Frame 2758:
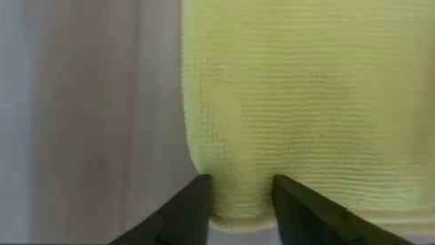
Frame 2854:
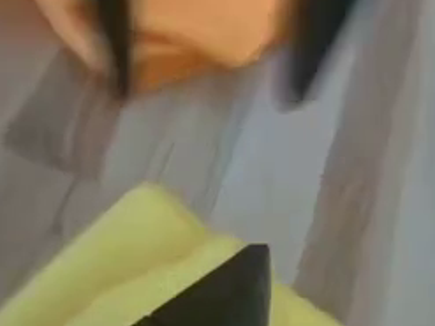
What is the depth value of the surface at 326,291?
9.7 inches or so.
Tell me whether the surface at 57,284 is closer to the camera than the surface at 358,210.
yes
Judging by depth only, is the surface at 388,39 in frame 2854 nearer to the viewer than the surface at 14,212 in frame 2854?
no
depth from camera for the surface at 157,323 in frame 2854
I'd estimate 2.9 inches.
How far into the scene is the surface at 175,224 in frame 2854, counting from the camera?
Somewhere near 9.0 inches.
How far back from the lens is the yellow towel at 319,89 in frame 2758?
Roughly 4.3 inches from the viewpoint.
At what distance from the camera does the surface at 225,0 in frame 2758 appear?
About 4.1 inches.
